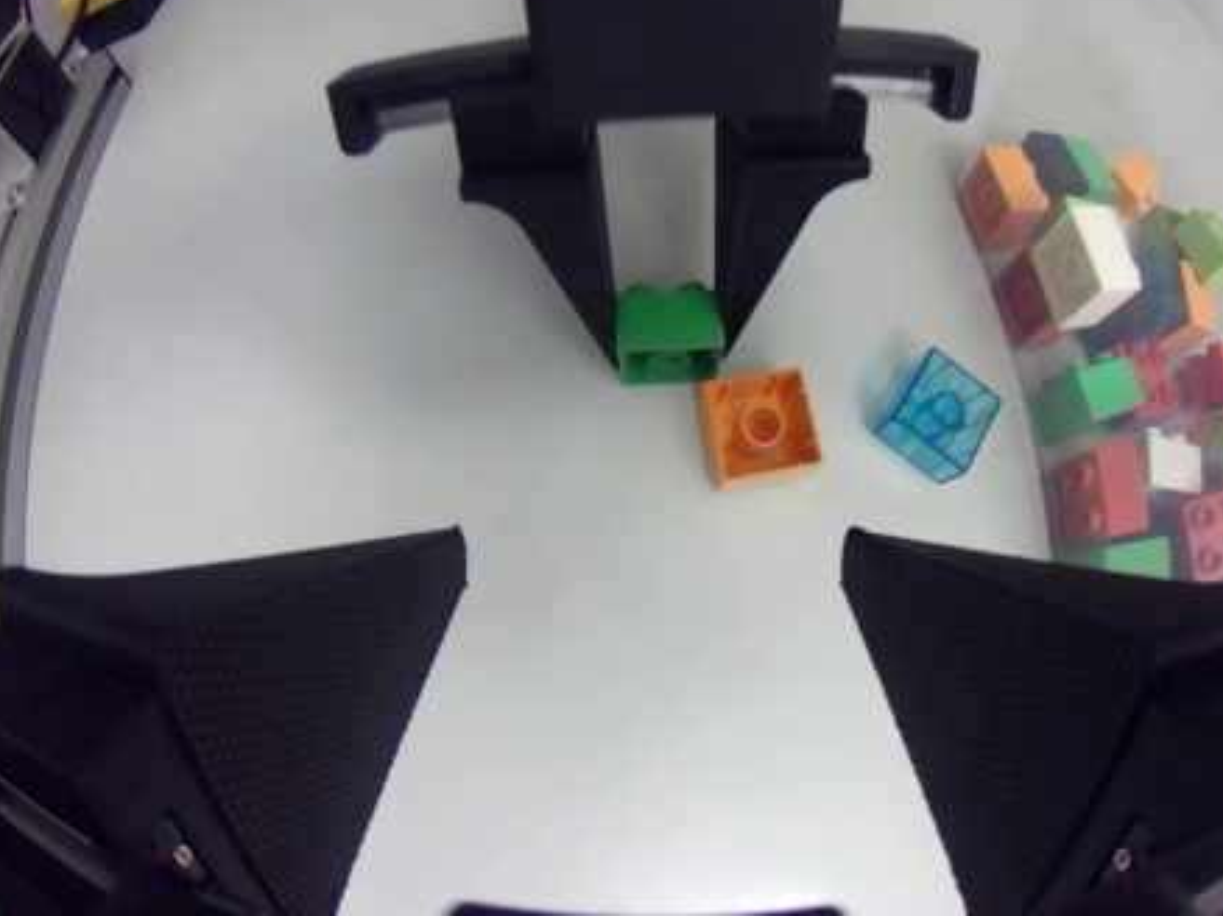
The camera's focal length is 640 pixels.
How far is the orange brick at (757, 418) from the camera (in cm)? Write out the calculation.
Physical size ≈ 3.2 cm
Opposite edges: (750, 376), (768, 478)
Apparent size = sqrt((768 - 750)^2 + (478 - 376)^2) = 104 px
Distance = focal length * physical size / apparent size = 640 * 3.2 / 104 = 19.7 cm
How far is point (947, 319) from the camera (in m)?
0.23
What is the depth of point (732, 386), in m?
0.19
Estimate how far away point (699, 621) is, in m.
0.19
